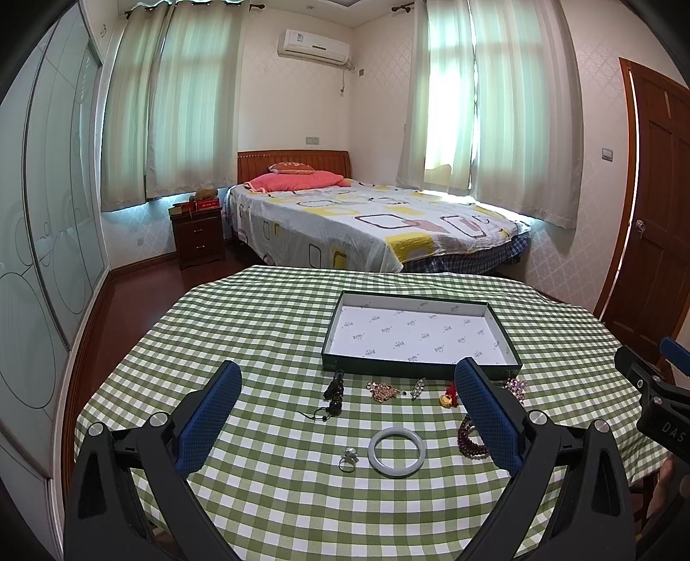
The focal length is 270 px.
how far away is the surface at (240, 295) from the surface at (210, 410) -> 0.568 m
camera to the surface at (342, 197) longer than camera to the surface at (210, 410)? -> yep
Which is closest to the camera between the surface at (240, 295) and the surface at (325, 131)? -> the surface at (240, 295)
